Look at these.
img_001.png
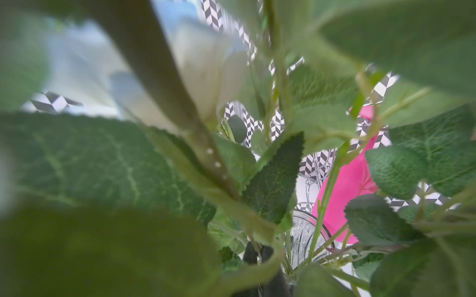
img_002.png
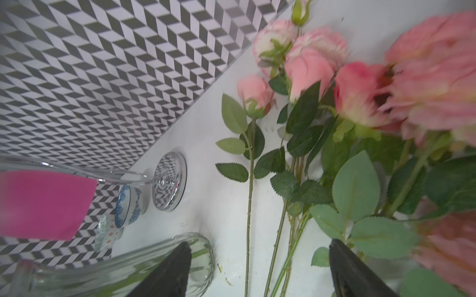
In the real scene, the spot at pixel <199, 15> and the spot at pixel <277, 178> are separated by 312 mm, point to point.
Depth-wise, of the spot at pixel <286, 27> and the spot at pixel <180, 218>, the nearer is the spot at pixel <286, 27>.
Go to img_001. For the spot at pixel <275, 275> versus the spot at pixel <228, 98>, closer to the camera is the spot at pixel <275, 275>.
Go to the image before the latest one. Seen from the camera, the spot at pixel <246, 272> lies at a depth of 68 mm.
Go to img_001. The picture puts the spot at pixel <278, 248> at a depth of 84 mm.
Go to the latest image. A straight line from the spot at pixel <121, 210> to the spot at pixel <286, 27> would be 575 mm long.
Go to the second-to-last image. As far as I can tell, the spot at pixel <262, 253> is 82 mm from the camera.
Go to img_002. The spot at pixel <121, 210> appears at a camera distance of 476 mm.
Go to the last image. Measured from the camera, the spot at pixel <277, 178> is 198 mm away.
